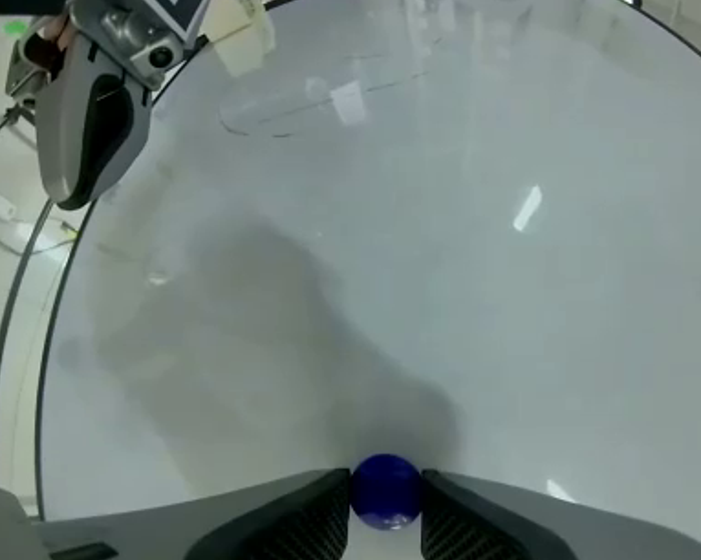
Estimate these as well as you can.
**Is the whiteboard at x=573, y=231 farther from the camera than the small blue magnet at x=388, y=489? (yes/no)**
Yes.

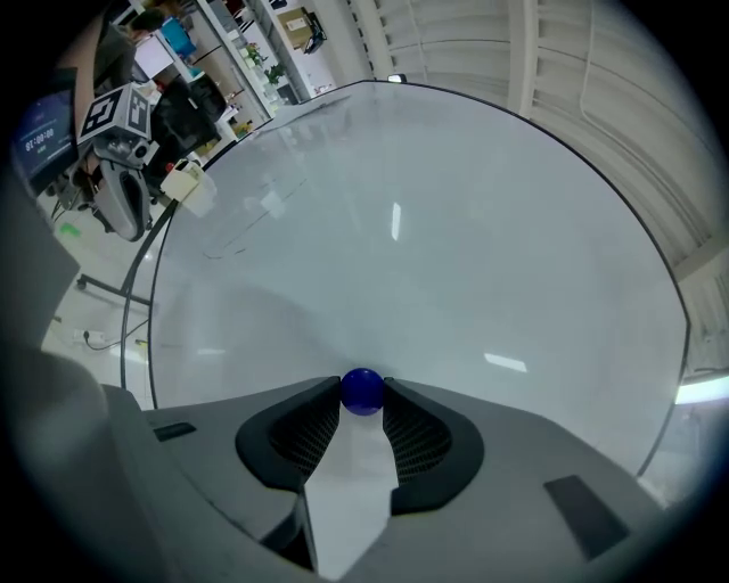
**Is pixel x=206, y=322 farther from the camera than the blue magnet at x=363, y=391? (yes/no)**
Yes.

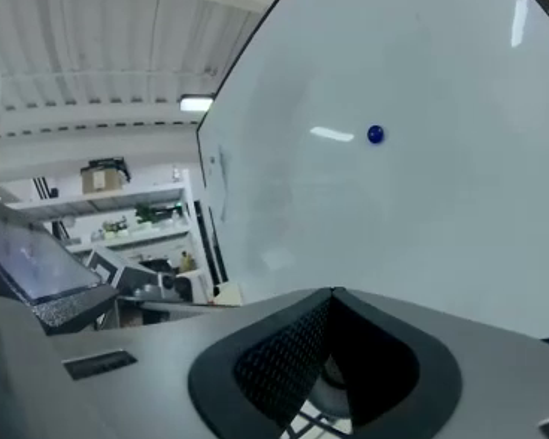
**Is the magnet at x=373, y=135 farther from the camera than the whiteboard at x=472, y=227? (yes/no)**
Yes.

